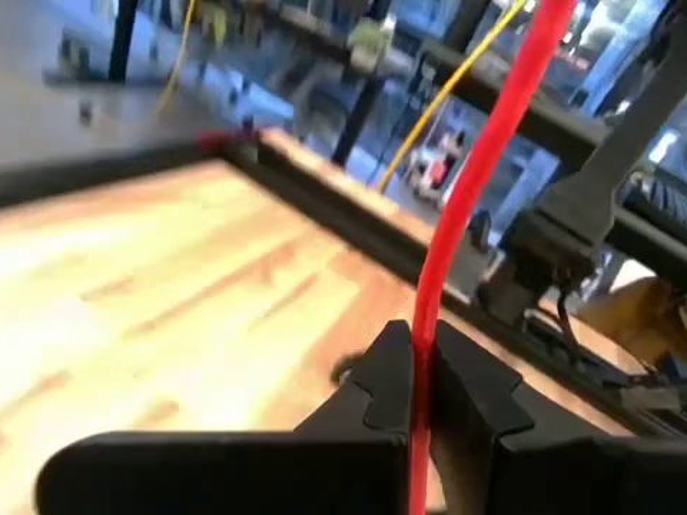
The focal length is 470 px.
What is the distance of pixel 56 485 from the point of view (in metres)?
0.037

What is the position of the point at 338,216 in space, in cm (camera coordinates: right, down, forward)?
(-0.5, -4.7, 53.8)

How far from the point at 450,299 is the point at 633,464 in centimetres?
46.1

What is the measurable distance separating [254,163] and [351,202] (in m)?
0.123

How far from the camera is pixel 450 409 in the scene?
0.076 metres

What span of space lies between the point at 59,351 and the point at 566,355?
1.477 ft

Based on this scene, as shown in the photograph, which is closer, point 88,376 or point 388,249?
point 88,376

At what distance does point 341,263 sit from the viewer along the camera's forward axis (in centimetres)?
47.8

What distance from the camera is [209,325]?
1.104ft

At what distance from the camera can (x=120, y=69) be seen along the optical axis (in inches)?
102.59

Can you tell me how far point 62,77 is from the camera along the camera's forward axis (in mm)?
2403

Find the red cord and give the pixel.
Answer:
[421,364]

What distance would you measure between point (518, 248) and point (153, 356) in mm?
332

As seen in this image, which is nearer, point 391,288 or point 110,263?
point 110,263

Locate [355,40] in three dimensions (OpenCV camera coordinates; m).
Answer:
(0.045, -0.779, 1.666)

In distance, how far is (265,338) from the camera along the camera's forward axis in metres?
0.350

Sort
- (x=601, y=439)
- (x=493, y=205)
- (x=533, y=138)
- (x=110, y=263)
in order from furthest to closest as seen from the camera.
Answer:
(x=493, y=205) → (x=533, y=138) → (x=110, y=263) → (x=601, y=439)

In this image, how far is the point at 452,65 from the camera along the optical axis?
2.718 ft
